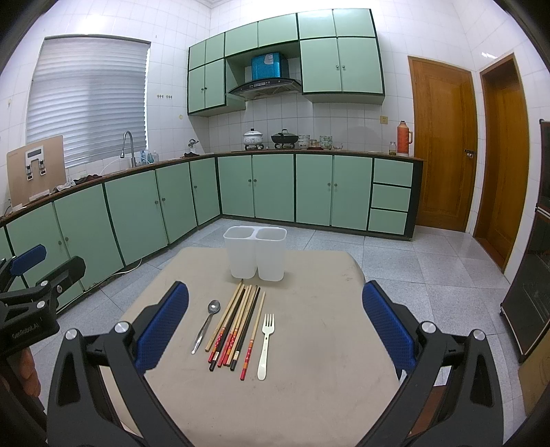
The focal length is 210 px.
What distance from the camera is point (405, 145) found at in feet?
5.277

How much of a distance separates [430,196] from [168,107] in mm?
3274

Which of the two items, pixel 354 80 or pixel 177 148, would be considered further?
pixel 177 148

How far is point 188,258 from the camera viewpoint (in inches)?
25.28

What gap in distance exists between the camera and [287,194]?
6.856 feet

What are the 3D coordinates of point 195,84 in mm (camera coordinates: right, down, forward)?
(-1035, -1796, 2110)

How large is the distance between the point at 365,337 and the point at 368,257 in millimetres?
1345

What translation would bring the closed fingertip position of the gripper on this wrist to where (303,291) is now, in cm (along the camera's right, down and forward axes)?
(6.4, 12.3, 36.1)

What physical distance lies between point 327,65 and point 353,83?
0.309 metres

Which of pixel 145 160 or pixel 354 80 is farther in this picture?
pixel 145 160

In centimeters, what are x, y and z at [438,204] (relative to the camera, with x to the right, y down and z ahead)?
(190.4, -24.1, 193.4)

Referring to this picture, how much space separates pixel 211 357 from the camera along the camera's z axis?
309mm

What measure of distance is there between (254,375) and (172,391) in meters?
0.143

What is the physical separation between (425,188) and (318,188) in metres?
1.305

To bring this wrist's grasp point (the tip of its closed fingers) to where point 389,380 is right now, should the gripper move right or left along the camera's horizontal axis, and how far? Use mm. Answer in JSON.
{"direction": "right", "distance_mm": 185}

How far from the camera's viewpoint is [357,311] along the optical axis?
0.410m

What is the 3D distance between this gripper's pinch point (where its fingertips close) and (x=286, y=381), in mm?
255

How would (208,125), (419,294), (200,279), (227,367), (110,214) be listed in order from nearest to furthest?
1. (227,367)
2. (200,279)
3. (419,294)
4. (110,214)
5. (208,125)

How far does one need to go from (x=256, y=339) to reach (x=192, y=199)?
1.898m

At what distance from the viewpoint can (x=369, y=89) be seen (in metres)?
1.480

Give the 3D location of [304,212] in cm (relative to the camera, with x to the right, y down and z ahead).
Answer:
(27.6, -12.9, 208.7)

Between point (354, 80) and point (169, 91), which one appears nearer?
point (354, 80)

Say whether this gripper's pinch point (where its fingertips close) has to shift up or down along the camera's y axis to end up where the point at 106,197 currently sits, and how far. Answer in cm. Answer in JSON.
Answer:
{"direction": "up", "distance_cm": 23.3}

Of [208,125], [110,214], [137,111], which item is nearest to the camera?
[110,214]

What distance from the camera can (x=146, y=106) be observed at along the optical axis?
68.48 inches

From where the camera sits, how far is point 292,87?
1.933 meters

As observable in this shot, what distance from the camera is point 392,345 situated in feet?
0.244
